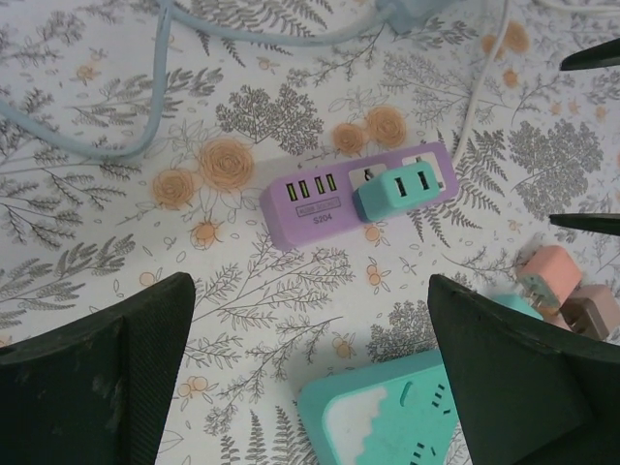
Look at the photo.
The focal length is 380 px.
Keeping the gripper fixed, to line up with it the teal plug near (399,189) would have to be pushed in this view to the left.
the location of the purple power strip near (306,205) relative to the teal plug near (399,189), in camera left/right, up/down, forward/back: 5.9 cm left, 0.9 cm down and 2.4 cm forward
